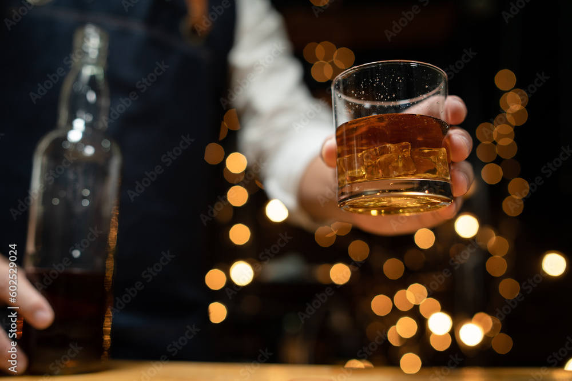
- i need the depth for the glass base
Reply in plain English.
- It's about 41.6 centimetres away.
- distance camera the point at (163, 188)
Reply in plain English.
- It's about 75.0 centimetres away.
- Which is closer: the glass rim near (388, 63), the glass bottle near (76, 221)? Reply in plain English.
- It looks like the glass rim is nearer.
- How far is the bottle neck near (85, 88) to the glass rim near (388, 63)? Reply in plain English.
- Close to 25.5 centimetres.
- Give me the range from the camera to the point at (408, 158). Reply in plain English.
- Looks like 41.3 centimetres.
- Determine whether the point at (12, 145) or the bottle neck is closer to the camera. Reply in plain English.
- The bottle neck is the nearer one.
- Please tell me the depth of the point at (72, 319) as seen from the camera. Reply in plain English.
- Its depth is about 45.5 centimetres.
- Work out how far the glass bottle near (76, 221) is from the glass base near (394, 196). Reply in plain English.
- ~25.3 centimetres
